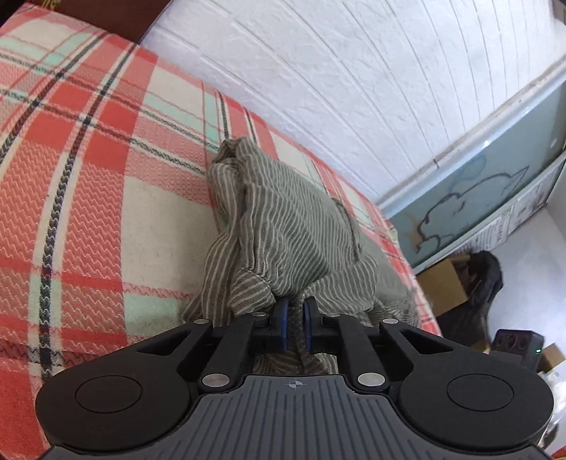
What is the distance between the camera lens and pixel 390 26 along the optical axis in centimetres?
35.1

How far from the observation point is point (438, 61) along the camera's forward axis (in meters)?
0.43

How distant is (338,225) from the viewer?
8.98 inches

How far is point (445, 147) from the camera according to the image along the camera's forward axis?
0.71m

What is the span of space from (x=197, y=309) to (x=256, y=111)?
42.3 centimetres

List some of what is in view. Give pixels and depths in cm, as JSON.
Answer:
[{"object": "cardboard box", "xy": [446, 287], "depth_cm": 152.5}, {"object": "red plaid bed cover", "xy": [88, 177], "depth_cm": 12.3}, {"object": "grey-green striped garment", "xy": [294, 230], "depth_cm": 15.6}]

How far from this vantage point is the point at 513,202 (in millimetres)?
1208

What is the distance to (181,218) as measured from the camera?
172 mm

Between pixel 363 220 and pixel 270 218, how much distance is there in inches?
16.55

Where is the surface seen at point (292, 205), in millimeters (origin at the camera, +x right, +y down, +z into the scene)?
(0, -21, 160)

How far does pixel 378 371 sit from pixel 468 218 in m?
1.50

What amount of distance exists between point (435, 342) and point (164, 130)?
24.9cm

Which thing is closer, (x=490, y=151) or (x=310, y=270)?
(x=310, y=270)

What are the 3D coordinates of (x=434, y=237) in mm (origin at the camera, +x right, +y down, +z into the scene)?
(754, -16, 1267)

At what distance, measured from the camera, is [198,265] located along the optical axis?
16.2 cm

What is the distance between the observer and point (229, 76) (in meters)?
0.37

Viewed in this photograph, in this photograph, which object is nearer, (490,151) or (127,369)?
(127,369)
